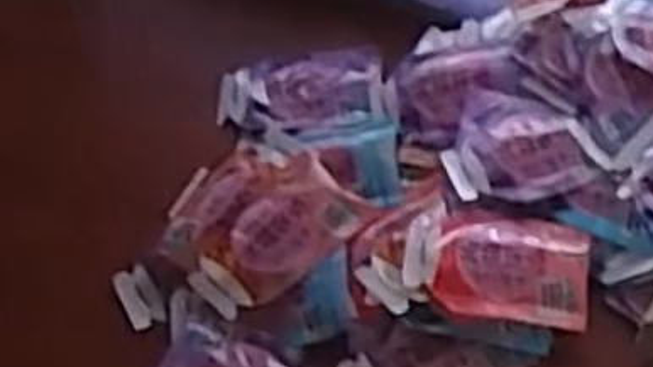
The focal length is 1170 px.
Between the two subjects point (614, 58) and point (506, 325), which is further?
point (614, 58)

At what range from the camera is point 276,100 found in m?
0.58

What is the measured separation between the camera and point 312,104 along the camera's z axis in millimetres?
575

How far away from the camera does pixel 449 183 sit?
0.52m

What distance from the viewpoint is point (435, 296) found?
484mm

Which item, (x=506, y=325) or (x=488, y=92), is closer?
(x=506, y=325)

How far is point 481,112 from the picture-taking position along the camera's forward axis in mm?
533

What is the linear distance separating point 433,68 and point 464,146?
51 mm

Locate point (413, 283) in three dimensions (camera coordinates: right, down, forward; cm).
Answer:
(3.6, 4.1, 48.8)

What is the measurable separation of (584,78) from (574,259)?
0.291 ft

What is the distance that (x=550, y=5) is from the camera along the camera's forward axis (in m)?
0.55

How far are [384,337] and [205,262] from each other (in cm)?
8.6

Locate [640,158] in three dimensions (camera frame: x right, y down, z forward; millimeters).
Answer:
(137, -12, 506)

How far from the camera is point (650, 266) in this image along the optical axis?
48.8 centimetres

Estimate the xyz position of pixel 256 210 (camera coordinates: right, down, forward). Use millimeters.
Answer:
(-31, 12, 529)

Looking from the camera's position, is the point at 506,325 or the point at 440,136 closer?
the point at 506,325

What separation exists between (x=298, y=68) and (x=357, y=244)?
0.377ft

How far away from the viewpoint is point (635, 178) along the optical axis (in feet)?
1.65

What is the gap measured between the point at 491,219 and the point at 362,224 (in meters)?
0.06

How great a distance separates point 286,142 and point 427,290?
4.37 inches

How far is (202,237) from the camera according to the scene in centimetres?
52.7
